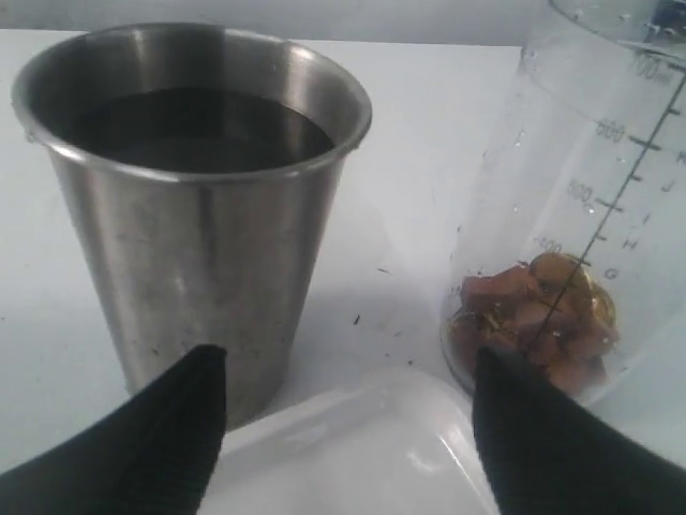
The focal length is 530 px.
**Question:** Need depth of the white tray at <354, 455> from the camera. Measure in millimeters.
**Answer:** ~194 mm

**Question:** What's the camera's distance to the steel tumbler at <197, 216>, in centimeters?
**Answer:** ~11.9 cm

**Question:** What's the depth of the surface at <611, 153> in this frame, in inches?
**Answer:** ~5.8 in

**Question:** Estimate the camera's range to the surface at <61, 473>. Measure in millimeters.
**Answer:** ~68 mm

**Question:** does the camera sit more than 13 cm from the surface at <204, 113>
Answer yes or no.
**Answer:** yes

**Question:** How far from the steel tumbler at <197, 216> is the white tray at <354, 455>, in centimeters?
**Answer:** ~11.9 cm

